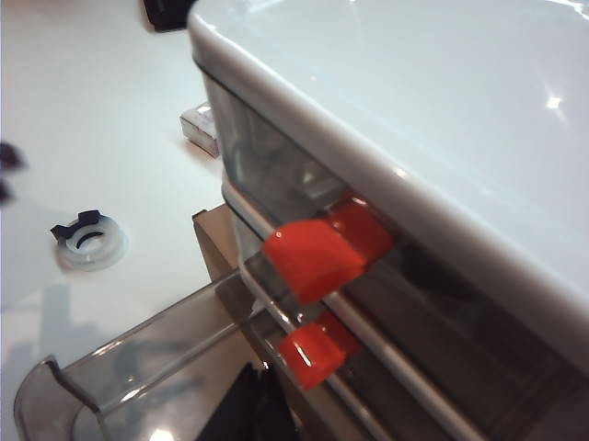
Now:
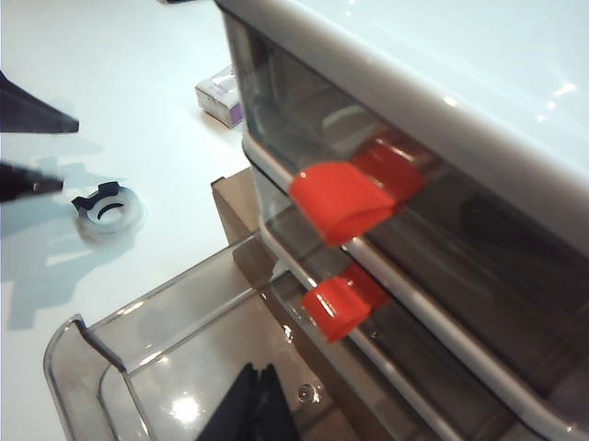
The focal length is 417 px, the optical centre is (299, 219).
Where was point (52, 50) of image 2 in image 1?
[37, 75]
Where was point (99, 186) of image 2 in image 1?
[79, 214]
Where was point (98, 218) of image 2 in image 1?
[77, 247]
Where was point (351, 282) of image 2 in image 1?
[326, 328]
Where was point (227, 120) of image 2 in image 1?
[212, 150]
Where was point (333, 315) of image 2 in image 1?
[309, 363]
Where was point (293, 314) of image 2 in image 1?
[271, 352]
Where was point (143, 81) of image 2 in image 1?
[128, 108]
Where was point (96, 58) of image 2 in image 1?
[81, 84]
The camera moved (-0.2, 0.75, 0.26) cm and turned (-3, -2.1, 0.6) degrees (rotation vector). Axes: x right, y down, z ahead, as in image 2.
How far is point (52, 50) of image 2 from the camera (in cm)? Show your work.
Same point in image 1: (37, 75)
Lens distortion: small
Corrected for the turn = (37, 75) rotated by (3, 2.1, -0.6) degrees = (51, 56)
Parallax in y = 56 − 50 = 6 px, too small to triangulate
Depth ≈ 52.3 cm
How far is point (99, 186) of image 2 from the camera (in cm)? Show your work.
Same point in image 1: (79, 214)
Lens distortion: small
Corrected for the turn = (79, 214) rotated by (3, 2.1, -0.6) degrees = (98, 195)
Parallax in y = 195 − 186 = 9 px, too small to triangulate
Depth ≈ 36.2 cm
